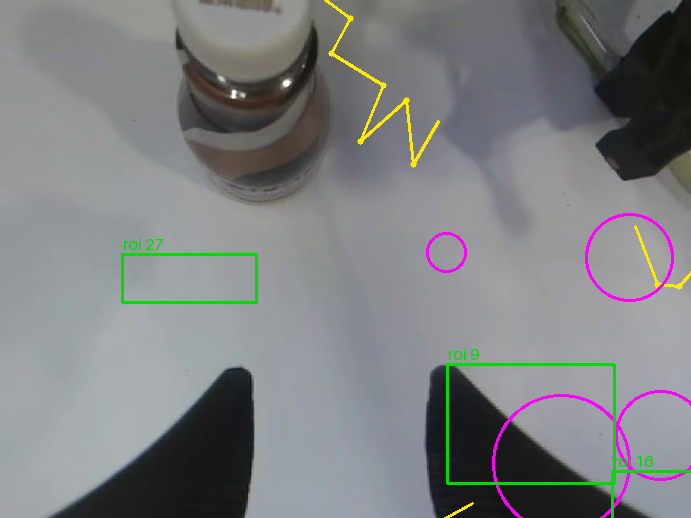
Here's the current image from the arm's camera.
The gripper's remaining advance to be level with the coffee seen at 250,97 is 5.8 cm.
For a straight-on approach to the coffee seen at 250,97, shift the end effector 2.4 cm left and 5.8 cm up.
